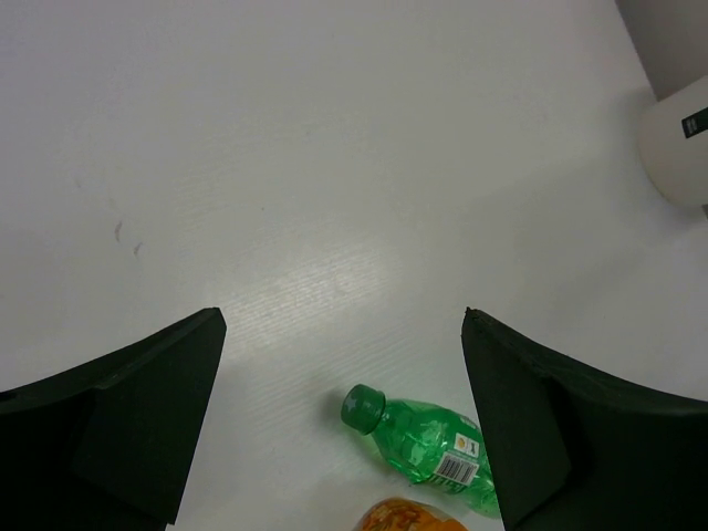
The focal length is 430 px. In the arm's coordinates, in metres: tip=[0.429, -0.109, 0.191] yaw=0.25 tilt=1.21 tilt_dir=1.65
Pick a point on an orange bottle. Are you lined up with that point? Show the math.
Orange bottle: at (396, 513)
Spot straight below the gripper: (242, 360)
Gap right in the picture ≈ 0.112 m
Gap up in the picture ≈ -0.105 m
Picture right, in the arm's axes = (cos(yaw), sin(yaw)) = (cos(0.25), sin(0.25)) = (0.969, 0.247)
Picture up, in the arm's axes = (-sin(yaw), cos(yaw)) = (-0.247, 0.969)
Move = gap right * picture right + gap up * picture up = 0.112 * (0.969, 0.247) + (-0.105) * (-0.247, 0.969) = (0.134, -0.074) m
New position = tip + move = (0.429, -0.109) + (0.134, -0.074) = (0.563, -0.183) m
Distance to move = sqrt(0.134^2 + (-0.074)^2) = 0.153 m
Lined up (within 0.02 m)? 0.153 >= 0.02, so no
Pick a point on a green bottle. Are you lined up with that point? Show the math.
Green bottle: at (434, 445)
Spot straight below the gripper: (242, 360)
Gap right in the picture ≈ 0.123 m
Gap up in the picture ≈ -0.057 m
Picture right, in the arm's axes = (cos(yaw), sin(yaw)) = (cos(0.25), sin(0.25)) = (0.969, 0.247)
Picture up, in the arm's axes = (-sin(yaw), cos(yaw)) = (-0.247, 0.969)
Move = gap right * picture right + gap up * picture up = 0.123 * (0.969, 0.247) + (-0.057) * (-0.247, 0.969) = (0.133, -0.025) m
New position = tip + move = (0.429, -0.109) + (0.133, -0.025) = (0.562, -0.134) m
Distance to move = sqrt(0.133^2 + (-0.025)^2) = 0.135 m
Lined up (within 0.02 m)? 0.135 >= 0.02, so no
